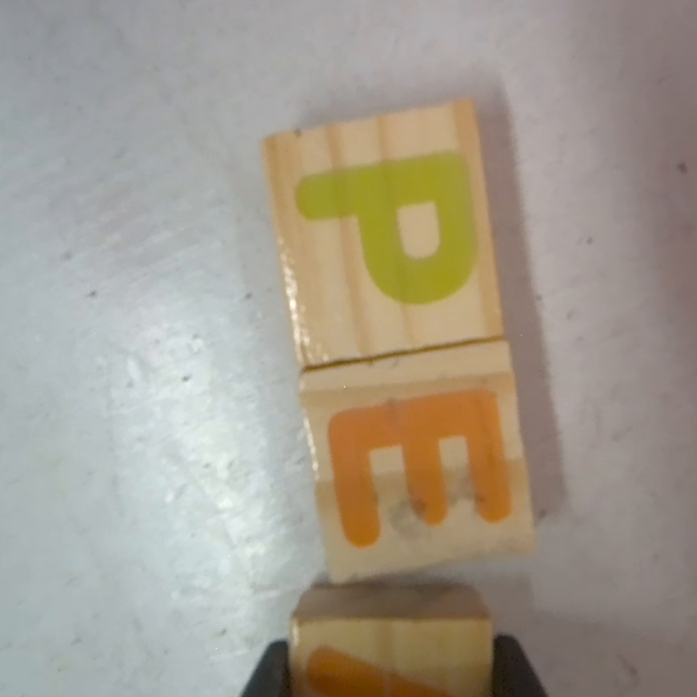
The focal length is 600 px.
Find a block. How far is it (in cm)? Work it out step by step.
Pixel: (377, 187)
Endpoints: (278, 251), (488, 217)
Apparent size = √((488 - 278)² + (251 - 217)²) = 213 px
True size ≈ 2.9 cm
Depth = focal length · true size / apparent size = 600 · 2.9 / 213 = 8.2 cm
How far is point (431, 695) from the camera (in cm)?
8.1
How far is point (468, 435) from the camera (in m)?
0.08
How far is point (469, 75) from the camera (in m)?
0.09
